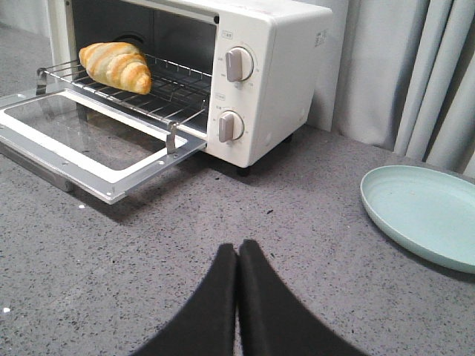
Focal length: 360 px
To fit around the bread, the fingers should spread 61 millimeters.
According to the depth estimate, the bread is 477 millimeters from the camera.
